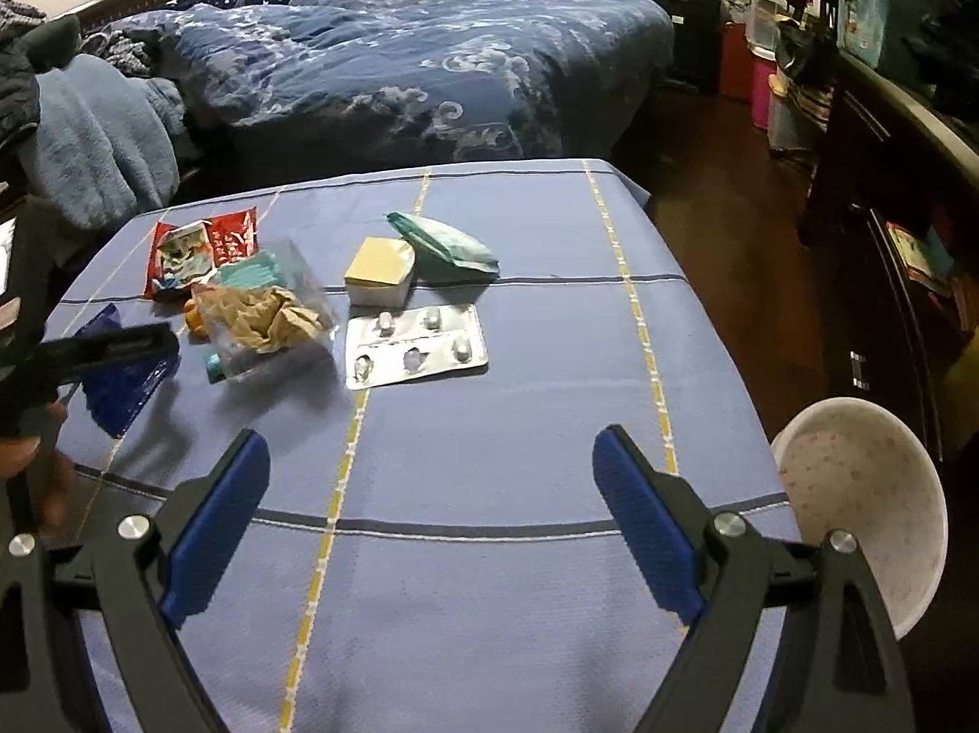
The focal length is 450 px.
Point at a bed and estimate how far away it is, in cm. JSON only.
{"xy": [418, 64], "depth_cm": 55.5}
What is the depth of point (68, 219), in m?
0.52
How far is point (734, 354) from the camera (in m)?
0.82
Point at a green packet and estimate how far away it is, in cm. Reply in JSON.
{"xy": [443, 248], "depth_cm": 28.1}
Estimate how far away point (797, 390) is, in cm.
70.9
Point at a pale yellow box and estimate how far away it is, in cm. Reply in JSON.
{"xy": [381, 270], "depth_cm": 28.6}
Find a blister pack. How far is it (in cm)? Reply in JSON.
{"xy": [418, 347], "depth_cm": 26.0}
